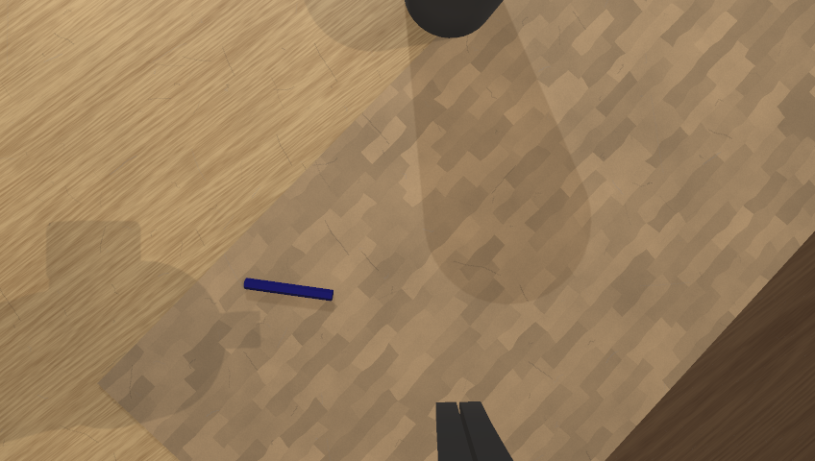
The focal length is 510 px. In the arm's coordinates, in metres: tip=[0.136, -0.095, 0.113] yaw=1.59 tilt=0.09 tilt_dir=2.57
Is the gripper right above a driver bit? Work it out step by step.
Driver bit: pixel (288, 289)
Going straight down, the gripper lands at: (411, 300)
Gap right in the picture ~ -0.075 m
Gap up in the picture ~ 0.010 m
Picture right, in the arm's axes = (cos(yaw), sin(yaw)) = (cos(1.59), sin(1.59)) = (-0.019, 1.000)
Picture up, in the arm's axes = (-sin(yaw), cos(yaw)) = (-1.000, -0.019)
Move = gap right * picture right + gap up * picture up = -0.075 * (-0.019, 1.000) + 0.010 * (-1.000, -0.019) = (-0.009, -0.075) m
Goal = tip + move = (0.136, -0.095) + (-0.009, -0.075) = (0.127, -0.170) m
Length of the move = sqrt((-0.009)**2 + (-0.075)**2) = 0.076 m
Lined up (within 0.02 m)? 0.076 >= 0.02, so no
